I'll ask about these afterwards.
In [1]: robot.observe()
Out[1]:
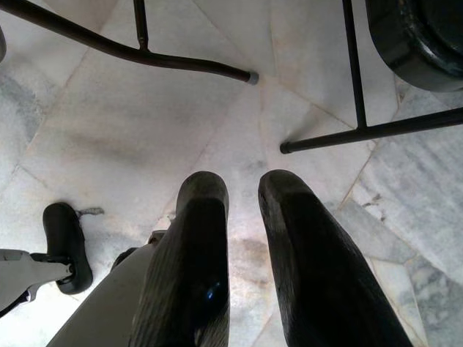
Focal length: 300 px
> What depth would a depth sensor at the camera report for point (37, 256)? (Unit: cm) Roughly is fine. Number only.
51
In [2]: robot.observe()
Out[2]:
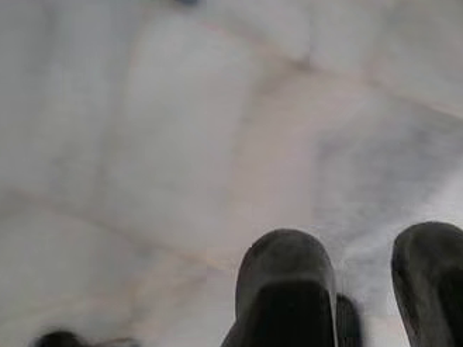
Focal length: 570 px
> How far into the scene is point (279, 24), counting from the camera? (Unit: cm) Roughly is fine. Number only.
69
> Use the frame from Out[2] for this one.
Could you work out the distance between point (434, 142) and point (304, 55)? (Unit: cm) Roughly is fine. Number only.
18
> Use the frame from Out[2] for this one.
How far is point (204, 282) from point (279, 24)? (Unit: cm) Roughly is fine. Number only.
31
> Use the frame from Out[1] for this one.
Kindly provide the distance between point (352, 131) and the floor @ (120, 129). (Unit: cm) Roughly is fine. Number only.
47
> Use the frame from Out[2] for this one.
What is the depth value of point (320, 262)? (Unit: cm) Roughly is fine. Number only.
9
